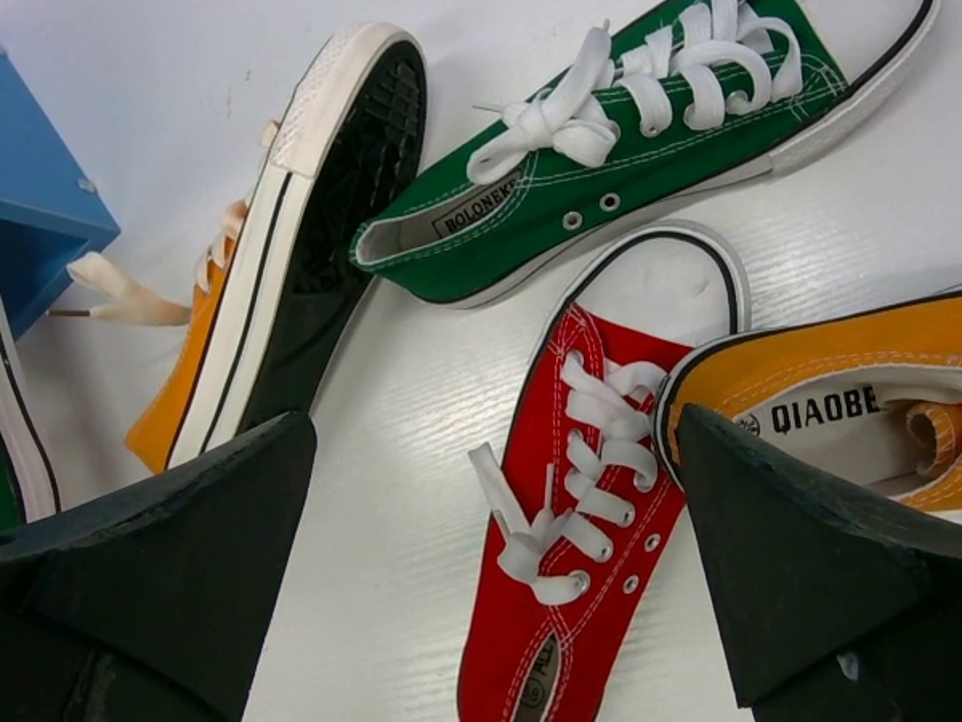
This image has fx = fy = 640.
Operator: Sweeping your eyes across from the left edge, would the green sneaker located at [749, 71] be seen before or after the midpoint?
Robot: after
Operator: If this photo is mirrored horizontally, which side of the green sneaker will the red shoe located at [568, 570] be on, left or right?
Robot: right
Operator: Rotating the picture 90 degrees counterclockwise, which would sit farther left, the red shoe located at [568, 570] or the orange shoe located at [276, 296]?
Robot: the orange shoe
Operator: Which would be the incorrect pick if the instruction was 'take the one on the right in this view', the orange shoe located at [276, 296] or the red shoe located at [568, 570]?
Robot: the orange shoe
